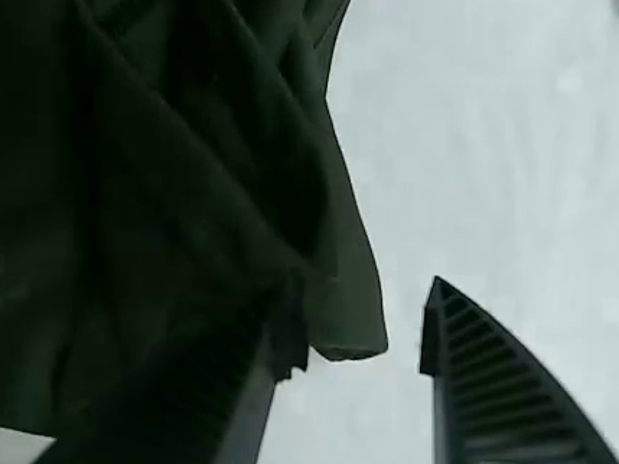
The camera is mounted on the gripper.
By my estimate, the point at (156, 118) is 16.9 cm from the camera.
From the lens, the point at (45, 173) is about 18.4 cm away.
The point at (106, 355) is at a depth of 18.6 cm.
The front-to-back separation from the point at (204, 218) back to the point at (398, 317) is 3.4 cm.
The z-distance from the camera to the point at (385, 213) is 19.8 cm.
